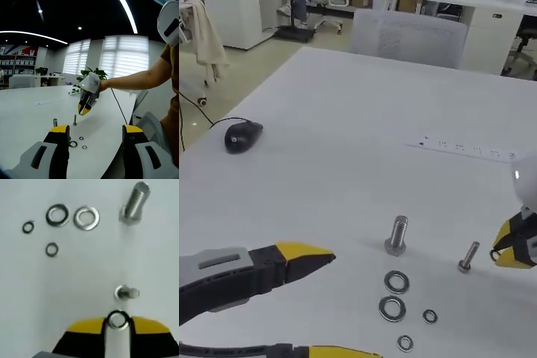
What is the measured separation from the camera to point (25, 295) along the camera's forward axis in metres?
0.190

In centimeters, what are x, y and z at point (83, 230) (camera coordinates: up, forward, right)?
(5.0, 20.2, -0.9)

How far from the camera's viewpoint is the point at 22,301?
0.189 meters

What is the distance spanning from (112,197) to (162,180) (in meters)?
0.104

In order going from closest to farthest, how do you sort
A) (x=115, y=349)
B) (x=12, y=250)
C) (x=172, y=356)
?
(x=172, y=356) < (x=115, y=349) < (x=12, y=250)

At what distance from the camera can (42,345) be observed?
18.0 cm

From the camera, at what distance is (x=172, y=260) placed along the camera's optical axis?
0.193 metres

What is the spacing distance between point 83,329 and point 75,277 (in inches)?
4.09

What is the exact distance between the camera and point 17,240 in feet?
0.663

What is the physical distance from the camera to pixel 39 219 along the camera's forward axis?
20.6 centimetres

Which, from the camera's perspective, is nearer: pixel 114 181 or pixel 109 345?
pixel 109 345

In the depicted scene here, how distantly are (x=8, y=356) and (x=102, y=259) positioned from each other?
0.193m

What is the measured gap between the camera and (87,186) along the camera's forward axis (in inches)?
8.41

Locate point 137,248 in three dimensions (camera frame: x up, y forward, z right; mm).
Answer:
(25, 197, 62)

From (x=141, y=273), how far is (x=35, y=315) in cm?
14.5

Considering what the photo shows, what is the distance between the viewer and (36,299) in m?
0.189

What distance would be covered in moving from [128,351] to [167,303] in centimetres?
8.0

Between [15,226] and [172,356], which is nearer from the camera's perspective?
[172,356]

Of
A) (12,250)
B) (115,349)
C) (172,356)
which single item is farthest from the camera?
(12,250)

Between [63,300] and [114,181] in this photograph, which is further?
[114,181]

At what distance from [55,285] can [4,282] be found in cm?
7.5

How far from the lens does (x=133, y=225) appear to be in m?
0.202

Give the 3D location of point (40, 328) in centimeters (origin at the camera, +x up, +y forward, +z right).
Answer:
(-7.6, 18.3, -6.4)
